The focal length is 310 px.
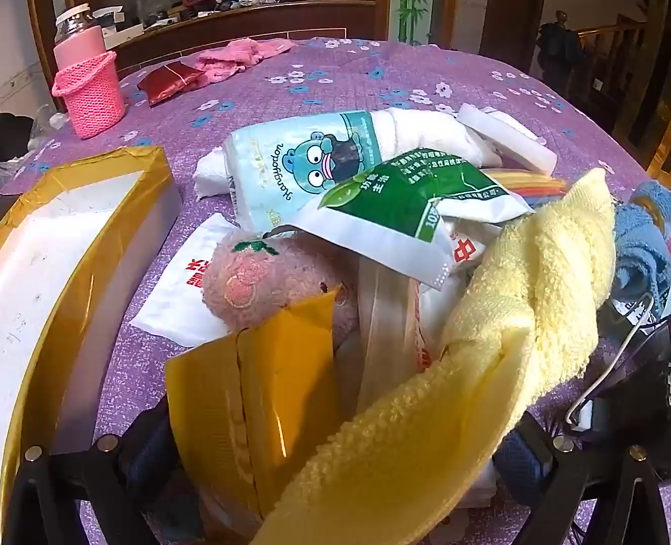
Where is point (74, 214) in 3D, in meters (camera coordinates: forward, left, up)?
(0.176, 0.203, 0.048)

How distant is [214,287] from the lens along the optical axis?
0.299 ft

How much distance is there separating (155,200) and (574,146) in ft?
1.324

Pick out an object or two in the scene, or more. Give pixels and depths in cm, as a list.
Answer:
- gold packet [263, 392]: 6.7 cm

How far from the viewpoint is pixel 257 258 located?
9.5 centimetres

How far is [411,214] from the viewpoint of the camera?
0.090m

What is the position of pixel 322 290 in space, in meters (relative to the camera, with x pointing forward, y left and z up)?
(0.097, 0.004, -0.006)

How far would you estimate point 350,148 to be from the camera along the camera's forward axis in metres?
0.142

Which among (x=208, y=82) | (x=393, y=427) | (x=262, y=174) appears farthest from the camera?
(x=208, y=82)

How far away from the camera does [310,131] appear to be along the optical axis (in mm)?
130

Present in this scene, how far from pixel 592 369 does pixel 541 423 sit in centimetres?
4.5

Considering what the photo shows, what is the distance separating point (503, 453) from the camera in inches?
2.72

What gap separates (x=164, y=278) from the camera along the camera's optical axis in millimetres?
132

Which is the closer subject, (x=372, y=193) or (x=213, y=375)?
(x=213, y=375)

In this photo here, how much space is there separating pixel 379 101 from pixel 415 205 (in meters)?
0.250

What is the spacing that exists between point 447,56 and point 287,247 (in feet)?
1.836

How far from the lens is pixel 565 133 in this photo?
0.285m

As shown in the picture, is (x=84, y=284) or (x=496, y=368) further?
(x=84, y=284)
